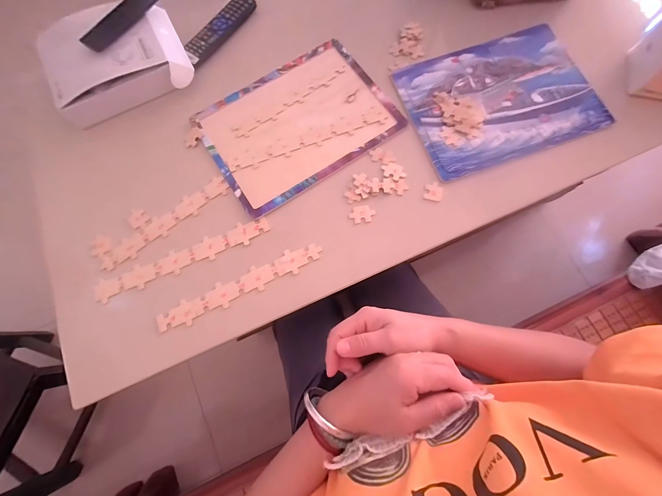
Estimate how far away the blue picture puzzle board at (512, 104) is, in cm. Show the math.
Endpoints: (415, 129), (582, 73)
Real size ≈ 28.8 cm
Size in pixels = √((582 − 415)² + (129 − 73)²) = 176 px
Focal length ≈ 300 px
Distance from the camera = focal length × real size / size in pixels = 300 × 28.8 / 176 = 49.1 cm
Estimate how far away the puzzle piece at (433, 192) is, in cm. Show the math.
Endpoints: (435, 181), (435, 202)
Real size ≈ 3.2 cm
Size in pixels = 202 − 181 = 21 px
Distance from the camera = focal length × real size / size in pixels = 300 × 3.2 / 21 = 45.7 cm
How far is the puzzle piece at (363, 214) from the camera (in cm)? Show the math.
Endpoints: (348, 216), (375, 212)
Real size ≈ 4.2 cm
Size in pixels = √((375 − 348)² + (216 − 212)²) = 27 px
Distance from the camera = focal length × real size / size in pixels = 300 × 4.2 / 27 = 46.7 cm
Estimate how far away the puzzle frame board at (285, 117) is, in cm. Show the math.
Endpoints: (221, 172), (371, 79)
Real size ≈ 29.3 cm
Size in pixels = √((371 − 221)² + (172 − 79)²) = 176 px
Distance from the camera = focal length × real size / size in pixels = 300 × 29.3 / 176 = 49.9 cm
